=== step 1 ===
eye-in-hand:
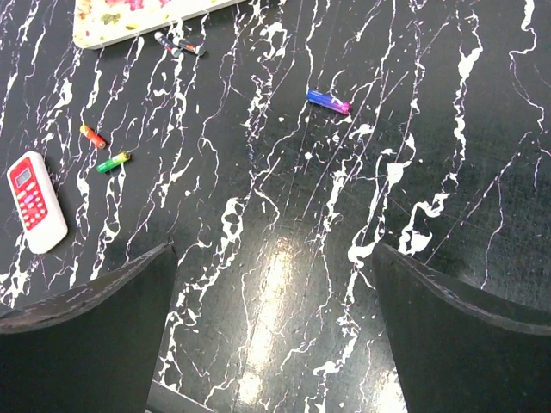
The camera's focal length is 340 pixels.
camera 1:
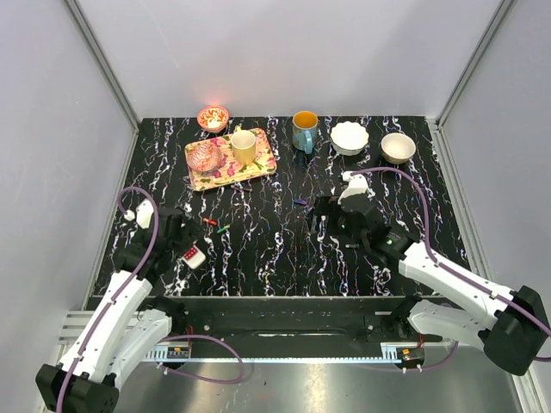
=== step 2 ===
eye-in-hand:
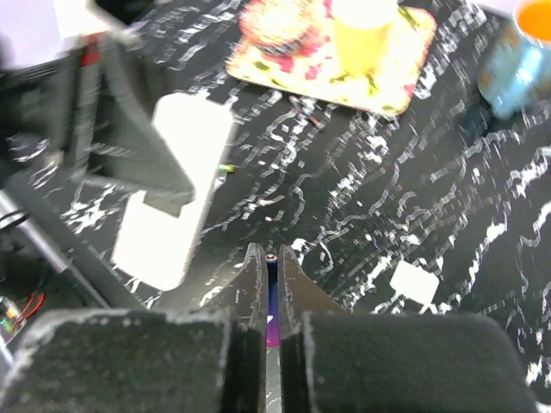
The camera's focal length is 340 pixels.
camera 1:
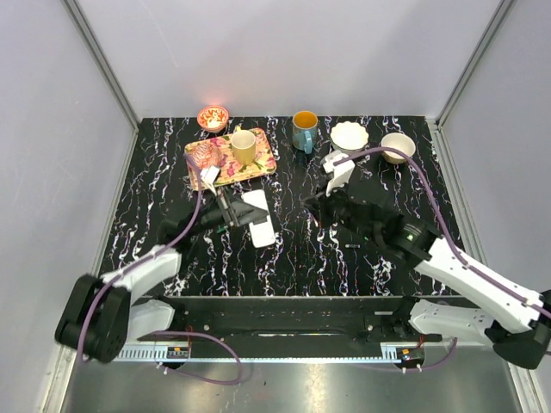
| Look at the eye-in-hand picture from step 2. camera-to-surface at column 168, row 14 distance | 0.663 m |
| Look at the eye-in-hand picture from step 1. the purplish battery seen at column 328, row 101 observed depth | 0.311 m |
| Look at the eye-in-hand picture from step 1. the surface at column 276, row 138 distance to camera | 0.334 m |
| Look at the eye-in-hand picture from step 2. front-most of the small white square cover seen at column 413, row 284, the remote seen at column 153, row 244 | the remote |
